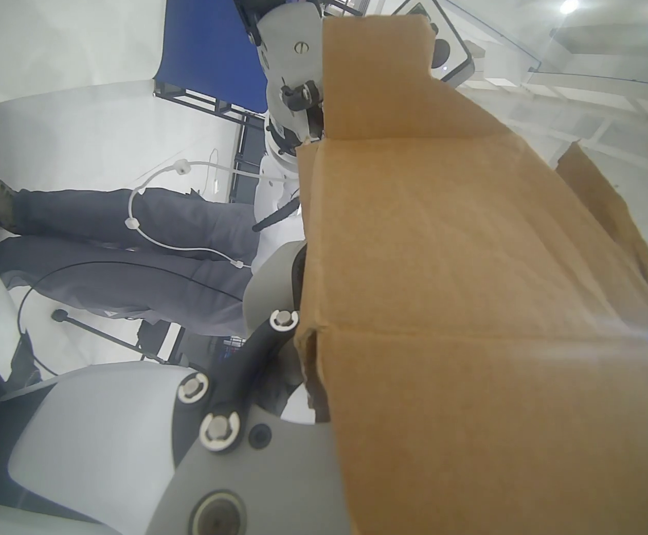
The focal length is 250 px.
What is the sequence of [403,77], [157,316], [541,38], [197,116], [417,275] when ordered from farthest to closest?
1. [541,38]
2. [197,116]
3. [157,316]
4. [403,77]
5. [417,275]

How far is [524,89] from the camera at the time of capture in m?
4.17

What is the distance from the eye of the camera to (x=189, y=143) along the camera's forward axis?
7.589 ft

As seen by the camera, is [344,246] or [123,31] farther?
[123,31]

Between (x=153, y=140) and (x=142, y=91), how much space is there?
32.8cm

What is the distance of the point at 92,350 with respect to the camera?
1.32 meters

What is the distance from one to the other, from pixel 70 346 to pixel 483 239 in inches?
70.46

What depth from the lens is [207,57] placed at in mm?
460

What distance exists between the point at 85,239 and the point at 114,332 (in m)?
0.97

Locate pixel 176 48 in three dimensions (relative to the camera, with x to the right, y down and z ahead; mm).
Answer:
(-284, -421, 431)

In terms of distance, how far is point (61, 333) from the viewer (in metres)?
1.09

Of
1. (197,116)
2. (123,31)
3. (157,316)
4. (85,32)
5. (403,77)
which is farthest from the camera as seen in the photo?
(197,116)

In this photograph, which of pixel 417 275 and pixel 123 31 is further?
pixel 123 31

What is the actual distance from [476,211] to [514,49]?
639.8 centimetres

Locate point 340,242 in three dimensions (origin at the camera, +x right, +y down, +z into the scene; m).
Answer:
(0.005, -0.007, 0.074)

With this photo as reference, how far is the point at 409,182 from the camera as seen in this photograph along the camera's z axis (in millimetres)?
88

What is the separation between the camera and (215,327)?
71.9 centimetres

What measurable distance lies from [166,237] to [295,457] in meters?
0.82

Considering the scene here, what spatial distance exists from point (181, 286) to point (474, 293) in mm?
744

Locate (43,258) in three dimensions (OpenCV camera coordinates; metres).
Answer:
(-0.754, -0.024, 0.588)

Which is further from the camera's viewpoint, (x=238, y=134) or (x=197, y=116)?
(x=238, y=134)

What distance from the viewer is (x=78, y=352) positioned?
121.1cm

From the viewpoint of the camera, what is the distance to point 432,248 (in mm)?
74
